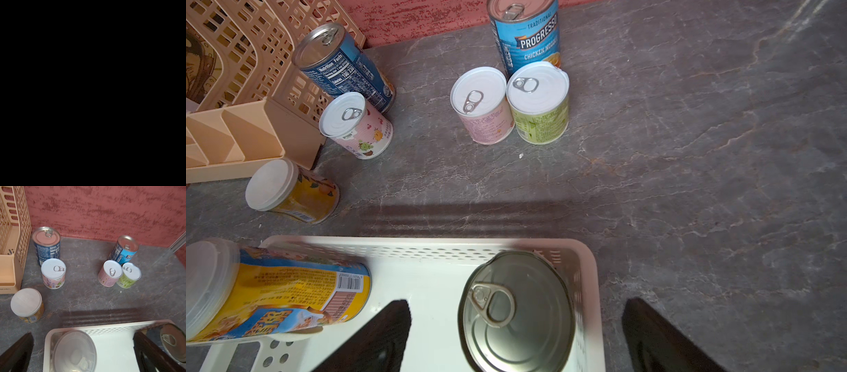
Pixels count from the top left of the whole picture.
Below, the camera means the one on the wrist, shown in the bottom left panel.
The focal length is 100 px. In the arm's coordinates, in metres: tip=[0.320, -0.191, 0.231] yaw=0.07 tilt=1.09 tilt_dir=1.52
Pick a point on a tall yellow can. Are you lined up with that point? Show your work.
Tall yellow can: at (74, 350)
Spot straight below the gripper: (72, 345)
Error right in the image ≈ 0.004 m
Error up in the image ≈ -0.006 m
Image right, in the arm's axes = (cos(yaw), sin(yaw)) = (cos(0.07), sin(0.07)) = (0.998, 0.070)
Image up, in the arm's axes = (-sin(yaw), cos(yaw)) = (-0.070, 0.998)
Move = error right × image right + error up × image up = 0.004 × (0.998, 0.070) + (-0.006) × (-0.070, 0.998) = (0.004, -0.006) m
Goal = tip + move = (0.320, -0.191) + (0.004, -0.006) = (0.324, -0.197) m
Length of the move = √(0.004² + (-0.006)²) = 0.007 m
Lined up (within 0.02 m)? 0.007 < 0.02, so yes
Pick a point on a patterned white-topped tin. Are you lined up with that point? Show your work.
Patterned white-topped tin: at (53, 273)
Spot straight below the gripper: (72, 345)
Error right in the image ≈ -0.055 m
Error up in the image ≈ 0.181 m
Image right, in the arm's axes = (cos(yaw), sin(yaw)) = (cos(0.07), sin(0.07)) = (0.998, 0.070)
Image up, in the arm's axes = (-sin(yaw), cos(yaw)) = (-0.070, 0.998)
Move = error right × image right + error up × image up = -0.055 × (0.998, 0.070) + 0.181 × (-0.070, 0.998) = (-0.068, 0.177) m
Goal = tip + move = (0.320, -0.191) + (-0.068, 0.177) = (0.252, -0.014) m
Length of the move = √((-0.068)² + 0.177²) = 0.190 m
Lined up (within 0.02 m)? 0.190 ≥ 0.02, so no
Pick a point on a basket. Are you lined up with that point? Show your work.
Basket: at (112, 325)
Spot straight below the gripper: (72, 345)
Error right in the image ≈ 0.107 m
Error up in the image ≈ 0.044 m
Image right, in the arm's axes = (cos(yaw), sin(yaw)) = (cos(0.07), sin(0.07)) = (0.998, 0.070)
Image up, in the arm's axes = (-sin(yaw), cos(yaw)) = (-0.070, 0.998)
Move = error right × image right + error up × image up = 0.107 × (0.998, 0.070) + 0.044 × (-0.070, 0.998) = (0.104, 0.051) m
Goal = tip + move = (0.320, -0.191) + (0.104, 0.051) = (0.424, -0.140) m
Length of the move = √(0.104² + 0.051²) = 0.116 m
Lined up (within 0.02 m)? 0.116 ≥ 0.02, so no
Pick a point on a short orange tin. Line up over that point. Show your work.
Short orange tin: at (27, 305)
Spot straight below the gripper: (72, 345)
Error right in the image ≈ -0.099 m
Error up in the image ≈ 0.079 m
Image right, in the arm's axes = (cos(yaw), sin(yaw)) = (cos(0.07), sin(0.07)) = (0.998, 0.070)
Image up, in the arm's axes = (-sin(yaw), cos(yaw)) = (-0.070, 0.998)
Move = error right × image right + error up × image up = -0.099 × (0.998, 0.070) + 0.079 × (-0.070, 0.998) = (-0.104, 0.072) m
Goal = tip + move = (0.320, -0.191) + (-0.104, 0.072) = (0.216, -0.119) m
Length of the move = √((-0.104)² + 0.072²) = 0.126 m
Already lined up (within 0.02 m)? 0.126 ≥ 0.02, so no
